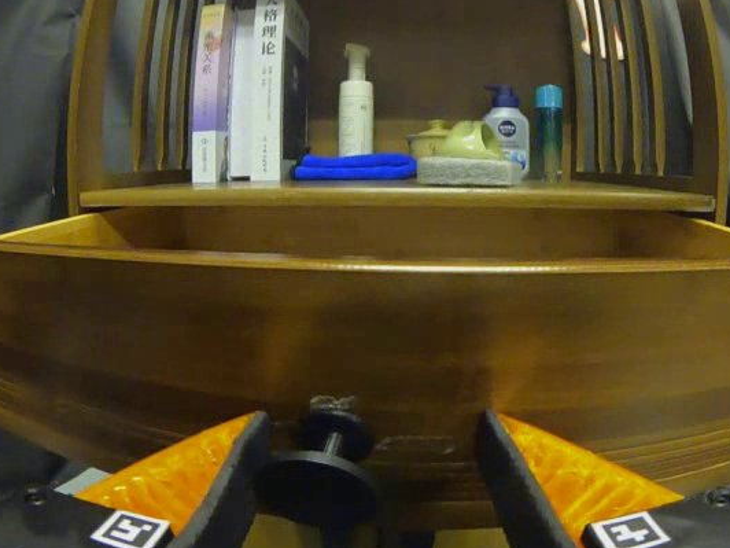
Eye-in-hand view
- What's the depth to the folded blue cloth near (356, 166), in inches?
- 18.9in.
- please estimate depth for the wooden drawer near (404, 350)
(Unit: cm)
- 14.3cm.
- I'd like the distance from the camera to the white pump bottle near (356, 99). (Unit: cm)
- 51.4cm.
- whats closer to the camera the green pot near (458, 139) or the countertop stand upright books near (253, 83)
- The green pot.
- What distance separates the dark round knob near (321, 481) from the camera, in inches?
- 4.8in.
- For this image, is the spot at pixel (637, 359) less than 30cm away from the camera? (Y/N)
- Y.
